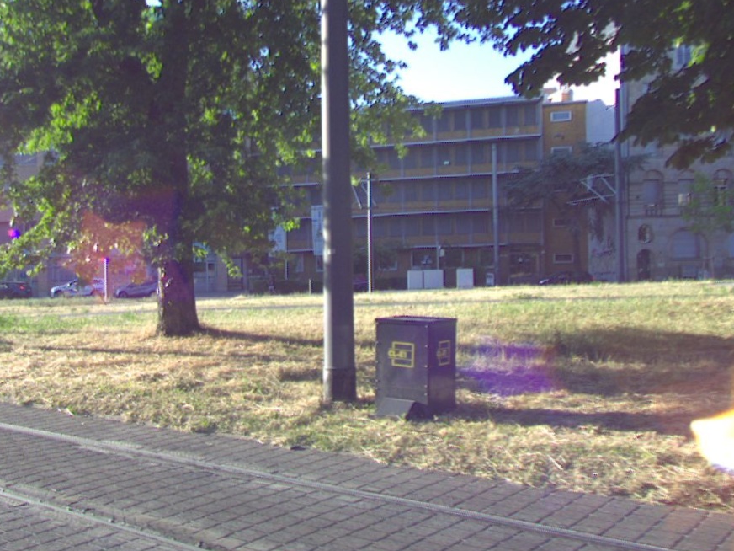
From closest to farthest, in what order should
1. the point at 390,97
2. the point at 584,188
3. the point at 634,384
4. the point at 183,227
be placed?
1. the point at 634,384
2. the point at 183,227
3. the point at 390,97
4. the point at 584,188

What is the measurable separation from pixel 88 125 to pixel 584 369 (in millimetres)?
8130

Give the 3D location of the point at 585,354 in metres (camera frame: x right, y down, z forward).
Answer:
(2.59, 0.94, 11.04)

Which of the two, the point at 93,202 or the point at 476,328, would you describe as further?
the point at 476,328

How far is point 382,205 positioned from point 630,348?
69.9 m

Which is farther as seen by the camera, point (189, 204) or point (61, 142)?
point (61, 142)

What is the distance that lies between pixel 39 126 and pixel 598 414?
800 centimetres

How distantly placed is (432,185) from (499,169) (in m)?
5.97

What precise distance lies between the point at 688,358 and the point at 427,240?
230 feet

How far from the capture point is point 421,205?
8040 cm

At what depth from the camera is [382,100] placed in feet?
55.9

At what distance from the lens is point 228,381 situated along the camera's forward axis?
31.2 feet

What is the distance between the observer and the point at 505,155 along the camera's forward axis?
261 feet

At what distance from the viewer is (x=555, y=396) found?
27.6 ft

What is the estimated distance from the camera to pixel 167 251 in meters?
10.6

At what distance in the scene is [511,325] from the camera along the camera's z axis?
14544 mm

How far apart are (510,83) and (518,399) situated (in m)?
4.12

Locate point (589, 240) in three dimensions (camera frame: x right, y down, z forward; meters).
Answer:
(18.88, -2.97, 78.85)

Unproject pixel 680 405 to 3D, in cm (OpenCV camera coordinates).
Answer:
(259, 107, 781)

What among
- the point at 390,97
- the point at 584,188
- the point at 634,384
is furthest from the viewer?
the point at 584,188

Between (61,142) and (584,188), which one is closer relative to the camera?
(61,142)

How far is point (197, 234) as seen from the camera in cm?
1069

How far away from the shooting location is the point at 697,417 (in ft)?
24.1
